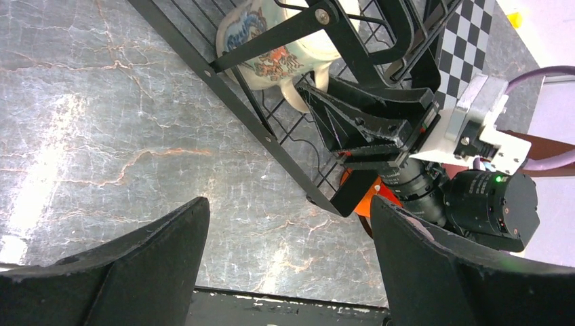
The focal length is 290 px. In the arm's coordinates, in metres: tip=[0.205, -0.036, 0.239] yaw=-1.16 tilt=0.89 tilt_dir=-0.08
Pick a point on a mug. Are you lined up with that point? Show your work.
Mug: pixel (310, 53)
Going straight down, the gripper lands at: (190, 157)
Gap right in the picture ≈ 0.071 m
Gap up in the picture ≈ 0.096 m
Picture right, in the arm's axes = (cos(yaw), sin(yaw)) = (cos(-1.16), sin(-1.16)) = (0.399, -0.917)
Picture up, in the arm's axes = (-sin(yaw), cos(yaw)) = (0.917, 0.399)
Move = gap right * picture right + gap up * picture up = 0.071 * (0.399, -0.917) + 0.096 * (0.917, 0.399) = (0.116, -0.027) m
Goal = tip + move = (0.205, -0.036) + (0.116, -0.027) = (0.321, -0.063) m
Distance to move = sqrt(0.116^2 + (-0.027)^2) = 0.119 m
Lined up (within 0.02 m)? 0.119 >= 0.02, so no
